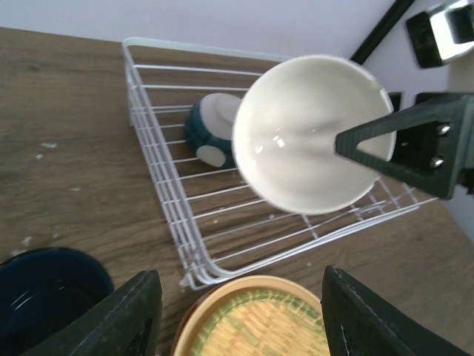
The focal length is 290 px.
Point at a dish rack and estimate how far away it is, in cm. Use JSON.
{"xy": [229, 233], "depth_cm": 38.5}
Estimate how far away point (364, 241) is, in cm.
47.8
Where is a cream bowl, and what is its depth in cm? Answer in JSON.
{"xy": [309, 98], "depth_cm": 22.5}
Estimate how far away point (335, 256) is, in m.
0.43
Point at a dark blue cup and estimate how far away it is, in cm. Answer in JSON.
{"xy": [49, 285], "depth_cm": 25.8}
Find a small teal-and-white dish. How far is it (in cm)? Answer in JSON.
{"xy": [209, 122], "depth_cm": 38.6}
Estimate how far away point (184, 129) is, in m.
0.43
